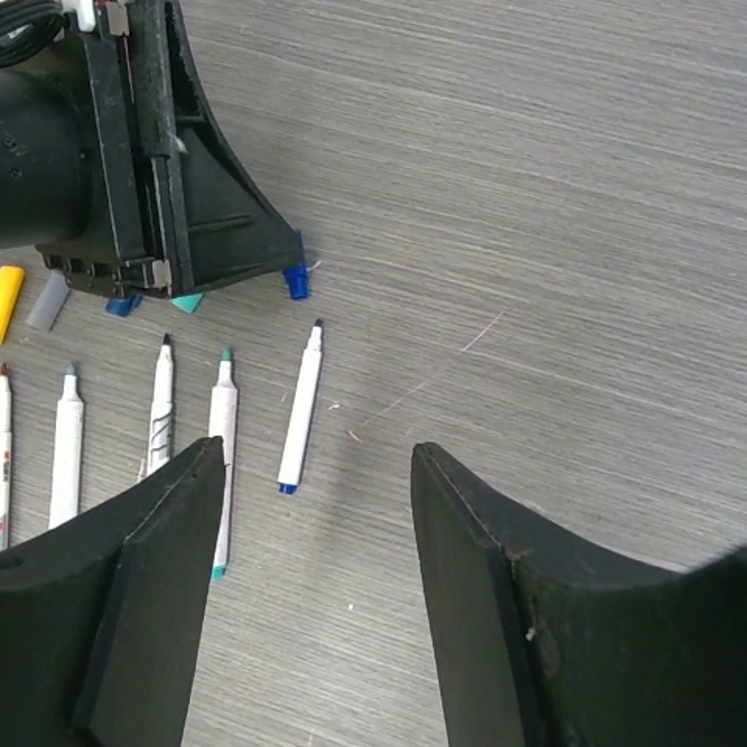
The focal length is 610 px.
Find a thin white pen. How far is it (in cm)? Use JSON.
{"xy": [64, 497], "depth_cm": 30.2}
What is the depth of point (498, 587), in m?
0.075
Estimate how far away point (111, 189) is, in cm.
19.6
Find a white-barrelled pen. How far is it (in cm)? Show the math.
Position in the image: (293, 459)
Opposite edges: (286, 494), (321, 321)
Apparent size = √((321 − 286)² + (494 − 321)²) = 177 px
True size ≈ 8.7 cm
Depth = focal length × true size / apparent size = 610 × 8.7 / 177 = 30.0 cm
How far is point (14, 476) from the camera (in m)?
0.315
